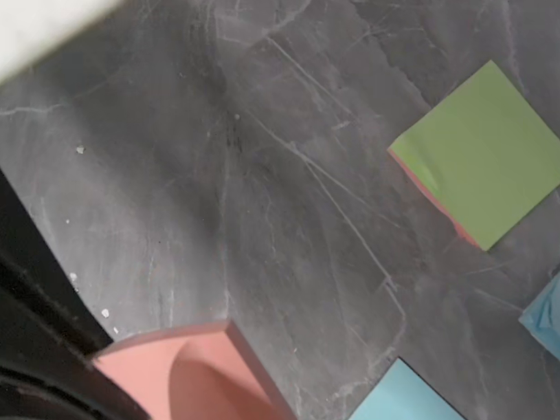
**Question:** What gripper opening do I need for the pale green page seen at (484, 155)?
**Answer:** Approximately 7.6 centimeters.

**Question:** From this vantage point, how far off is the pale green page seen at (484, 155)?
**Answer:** The camera is 26.0 centimeters from the pale green page seen at (484, 155).

